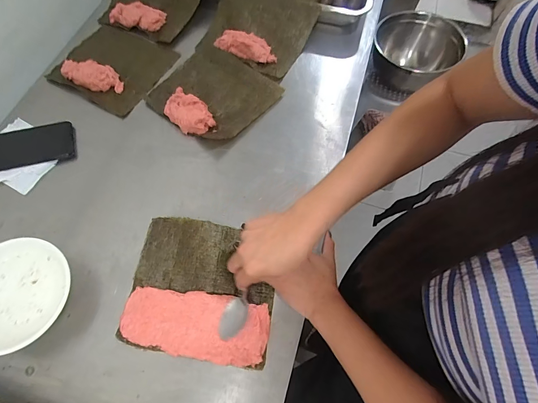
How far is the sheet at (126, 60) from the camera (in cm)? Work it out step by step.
Edges: (46, 77), (179, 54)
Actual size ≈ 26.4 cm
Size in the image = √((179 - 46)² + (77 - 54)²) = 135 px
Focal length ≈ 320 px
Distance = focal length · actual size / size in the image = 320 · 26.4 / 135 = 62.6 cm
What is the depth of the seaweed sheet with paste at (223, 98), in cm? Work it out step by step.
Edges: (146, 102), (283, 88)
Actual size ≈ 25.2 cm
Size in the image = √((283 - 146)² + (102 - 88)²) = 138 px
Distance = focal length · actual size / size in the image = 320 · 25.2 / 138 = 58.4 cm
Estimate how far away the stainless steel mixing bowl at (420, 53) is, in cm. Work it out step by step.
Edges: (372, 53), (465, 52)
Actual size ≈ 30.7 cm
Size in the image = √((465 - 372)² + (53 - 52)²) = 93 px
Distance = focal length · actual size / size in the image = 320 · 30.7 / 93 = 105.6 cm
